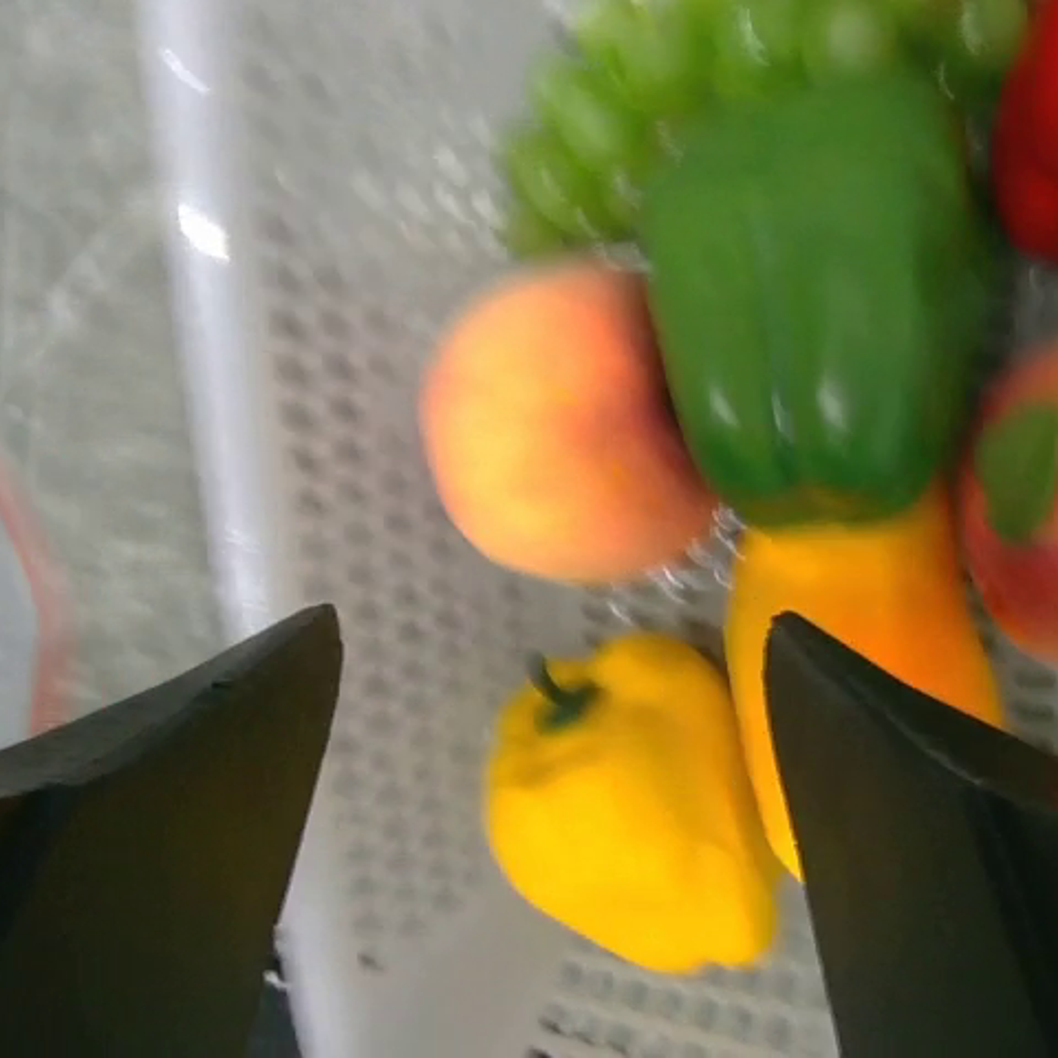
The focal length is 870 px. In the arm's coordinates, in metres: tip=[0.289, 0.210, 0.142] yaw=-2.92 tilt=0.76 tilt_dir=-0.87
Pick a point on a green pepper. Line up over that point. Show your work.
Green pepper: at (816, 241)
Going straight down, the gripper lands at: (658, 555)
Error right in the picture ≈ 0.036 m
Error up in the picture ≈ 0.067 m
Picture right, in the arm's axes = (cos(yaw), sin(yaw)) = (cos(-2.92), sin(-2.92)) = (-0.976, -0.220)
Picture up, in the arm's axes = (-sin(yaw), cos(yaw)) = (0.220, -0.976)
Move = error right × picture right + error up × picture up = 0.036 × (-0.976, -0.220) + 0.067 × (0.220, -0.976) = (-0.020, -0.073) m
Target = tip + move = (0.289, 0.210) + (-0.020, -0.073) = (0.269, 0.137) m
Distance to move = √((-0.020)² + (-0.073)²) = 0.076 m
Lined up before the move (within 0.02 m)? 0.076 ≥ 0.02, so no
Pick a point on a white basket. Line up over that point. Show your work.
White basket: at (322, 126)
Going straight down, the gripper lands at: (658, 555)
Error right in the picture ≈ -0.077 m
Error up in the picture ≈ 0.097 m
Picture right, in the arm's axes = (cos(yaw), sin(yaw)) = (cos(-2.92), sin(-2.92)) = (-0.976, -0.220)
Picture up, in the arm's axes = (-sin(yaw), cos(yaw)) = (0.220, -0.976)
Move = error right × picture right + error up × picture up = -0.077 × (-0.976, -0.220) + 0.097 × (0.220, -0.976) = (0.096, -0.078) m
Target = tip + move = (0.289, 0.210) + (0.096, -0.078) = (0.385, 0.132) m
Distance to move = √(0.096² + (-0.078)²) = 0.124 m
Lined up before the move (within 0.02 m)? 0.124 ≥ 0.02, so no
